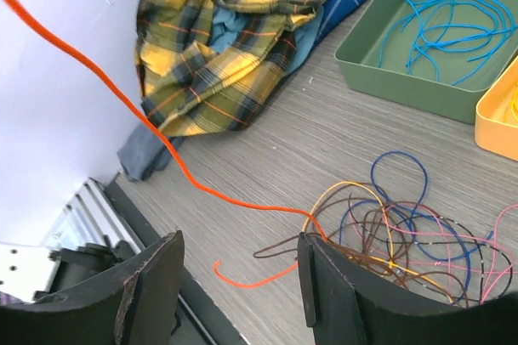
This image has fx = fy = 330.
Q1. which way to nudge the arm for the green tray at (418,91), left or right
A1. right

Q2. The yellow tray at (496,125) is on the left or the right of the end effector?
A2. right

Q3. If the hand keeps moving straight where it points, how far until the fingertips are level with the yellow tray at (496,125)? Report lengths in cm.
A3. roughly 16.3 cm

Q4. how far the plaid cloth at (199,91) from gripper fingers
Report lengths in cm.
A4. roughly 35.8 cm

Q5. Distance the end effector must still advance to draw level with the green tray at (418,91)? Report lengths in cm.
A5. roughly 24.7 cm

